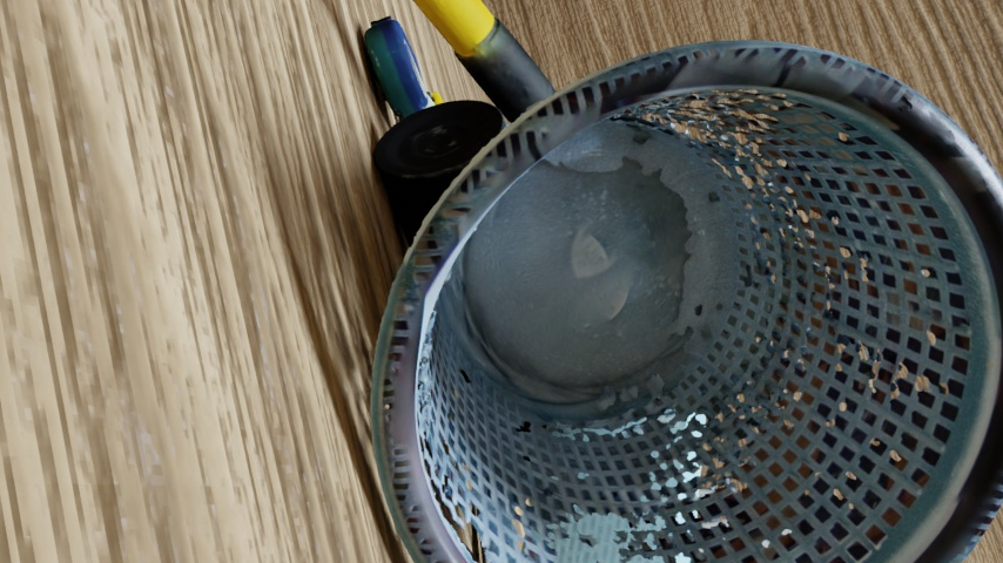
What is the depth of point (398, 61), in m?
0.604
